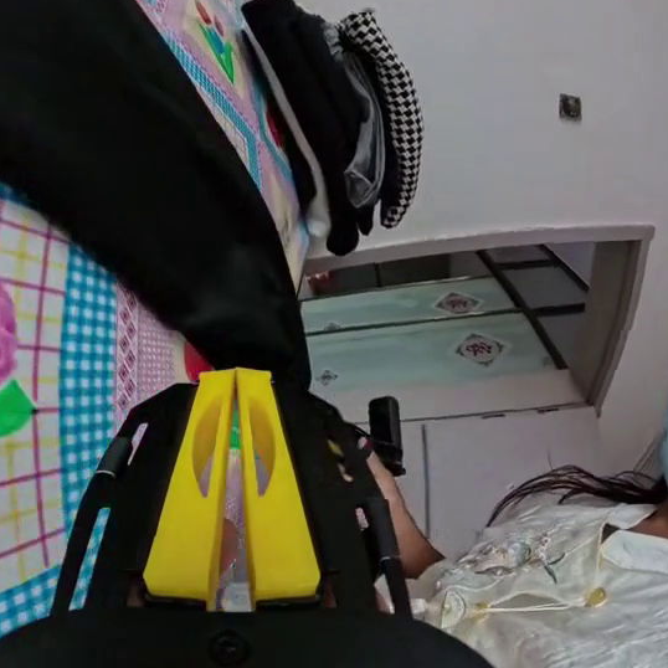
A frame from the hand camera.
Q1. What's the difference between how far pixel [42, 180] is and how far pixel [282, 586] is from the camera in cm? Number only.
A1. 6.0

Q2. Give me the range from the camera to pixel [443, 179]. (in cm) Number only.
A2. 117.5

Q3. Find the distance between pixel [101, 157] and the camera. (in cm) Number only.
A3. 14.9

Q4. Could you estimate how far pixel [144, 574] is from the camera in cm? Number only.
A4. 5.1

